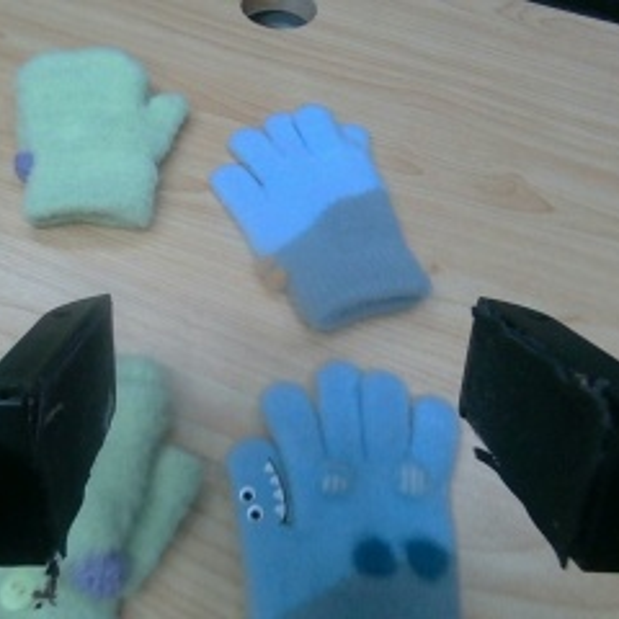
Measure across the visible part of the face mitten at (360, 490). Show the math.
Physical size ≈ 7.6 cm
Edge pixels: (233, 490), (447, 490)
Size in the image = 447 - 233 = 214 px
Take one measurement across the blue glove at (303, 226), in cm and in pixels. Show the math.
Physical size ≈ 6.8 cm
Edge pixels: (254, 247), (385, 192)
Size in the image = sqrt((385 - 254)^2 + (247 - 192)^2) = 142 px
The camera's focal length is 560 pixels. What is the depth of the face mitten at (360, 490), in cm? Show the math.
Depth = focal length * physical size / size in the image = 560 * 7.6 / 214 = 19.9 cm
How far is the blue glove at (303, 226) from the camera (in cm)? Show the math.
Depth = focal length * physical size / size in the image = 560 * 6.8 / 142 = 26.8 cm
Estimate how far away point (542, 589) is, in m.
0.191
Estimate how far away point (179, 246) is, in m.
0.261
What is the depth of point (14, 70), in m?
0.322
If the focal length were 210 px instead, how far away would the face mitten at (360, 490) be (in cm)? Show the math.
Depth = focal length * physical size / size in the image = 210 * 7.6 / 214 = 7.5 cm
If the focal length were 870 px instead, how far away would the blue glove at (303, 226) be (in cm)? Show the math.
Depth = focal length * physical size / size in the image = 870 * 6.8 / 142 = 41.7 cm
